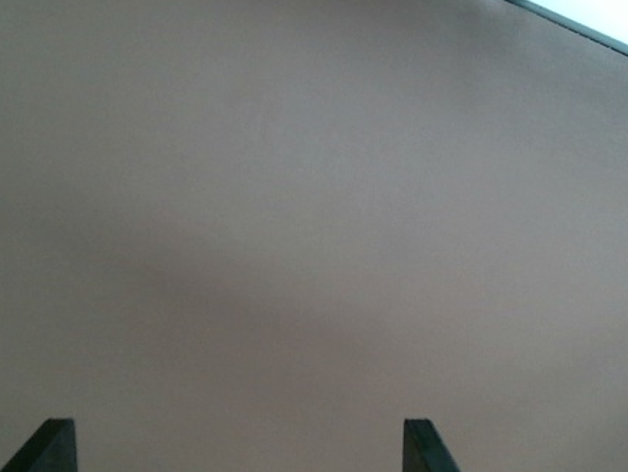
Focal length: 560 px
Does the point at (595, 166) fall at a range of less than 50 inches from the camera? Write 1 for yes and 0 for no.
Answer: 1
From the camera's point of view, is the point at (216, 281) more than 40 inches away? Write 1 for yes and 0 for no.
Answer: 0
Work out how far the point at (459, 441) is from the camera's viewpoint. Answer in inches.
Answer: about 23.6 inches
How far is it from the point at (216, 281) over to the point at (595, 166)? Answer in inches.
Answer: about 16.1 inches
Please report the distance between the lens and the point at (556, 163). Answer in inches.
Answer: about 23.1 inches
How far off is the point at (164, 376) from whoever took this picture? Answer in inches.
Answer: about 22.6 inches
